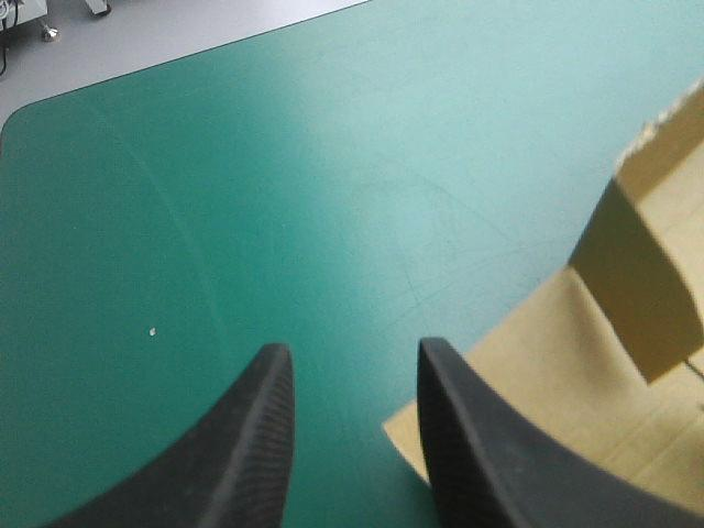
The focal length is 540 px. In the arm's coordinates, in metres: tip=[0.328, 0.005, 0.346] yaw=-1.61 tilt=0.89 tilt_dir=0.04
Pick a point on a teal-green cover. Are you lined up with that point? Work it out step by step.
Teal-green cover: at (276, 165)
Where the gripper would land if lowered vertically: (394, 492)
Offset right in the image ≈ -0.091 m
Offset up in the image ≈ 0.275 m
Image right, in the arm's axes = (cos(yaw), sin(yaw)) = (cos(-1.61), sin(-1.61)) = (-0.039, -0.999)
Image up, in the arm's axes = (-sin(yaw), cos(yaw)) = (0.999, -0.039)
Move = offset right × image right + offset up × image up = -0.091 × (-0.039, -0.999) + 0.275 × (0.999, -0.039) = (0.278, 0.080) m
Target = tip + move = (0.328, 0.005) + (0.278, 0.080) = (0.606, 0.085) m
Length of the move = √(0.278² + 0.080²) = 0.289 m
Lined up (within 0.02 m)? 0.289 ≥ 0.02, so no
